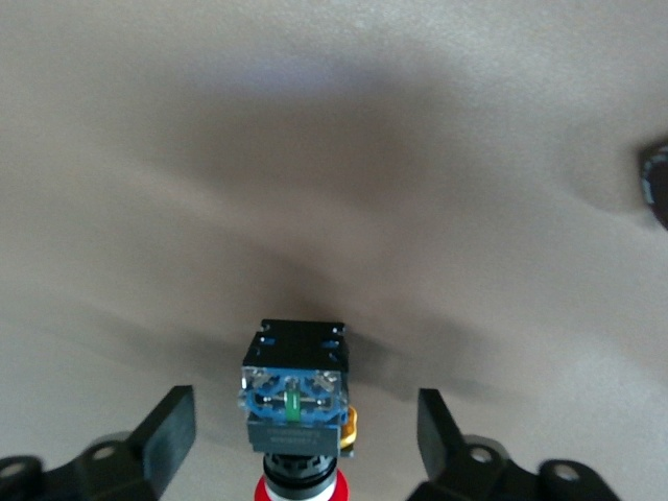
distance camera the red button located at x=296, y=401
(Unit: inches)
About 5.4 in.
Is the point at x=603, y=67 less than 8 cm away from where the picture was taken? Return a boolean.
False
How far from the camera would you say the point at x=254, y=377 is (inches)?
About 5.3 in.
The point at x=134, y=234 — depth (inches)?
About 5.7 in.
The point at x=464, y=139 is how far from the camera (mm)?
About 124 mm.
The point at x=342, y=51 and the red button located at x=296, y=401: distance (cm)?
About 11.2 cm.
